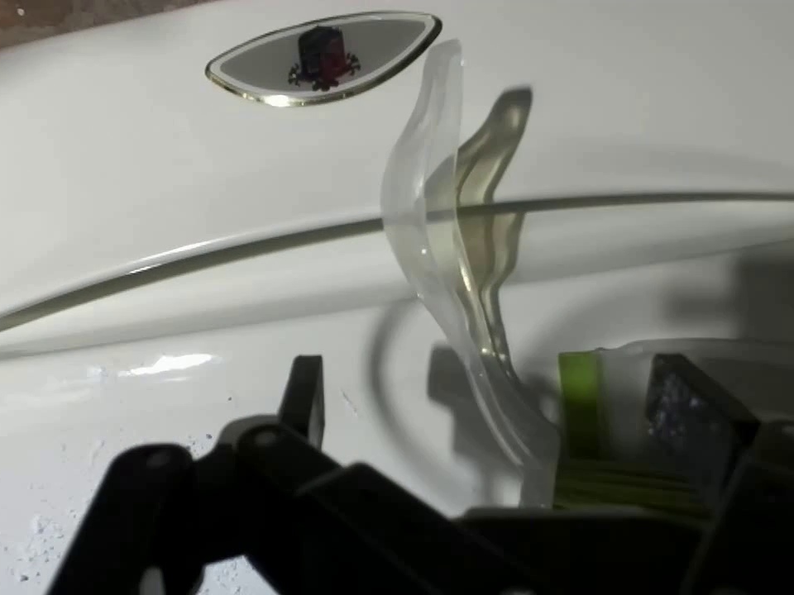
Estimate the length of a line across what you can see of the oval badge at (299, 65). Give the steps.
Physical size ≈ 9.0 cm
Edge pixels: (216, 83), (436, 37)
Apparent size = sqrt((436 - 216)^2 + (83 - 37)^2) = 225 px
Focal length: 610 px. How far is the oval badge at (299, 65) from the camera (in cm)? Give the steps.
Distance = focal length * physical size / apparent size = 610 * 9.0 / 225 = 24.4 cm
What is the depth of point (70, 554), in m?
0.09
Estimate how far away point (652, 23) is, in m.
0.23
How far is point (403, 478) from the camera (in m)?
0.23
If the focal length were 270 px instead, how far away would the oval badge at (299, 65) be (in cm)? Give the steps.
Distance = focal length * physical size / apparent size = 270 * 9.0 / 225 = 10.8 cm
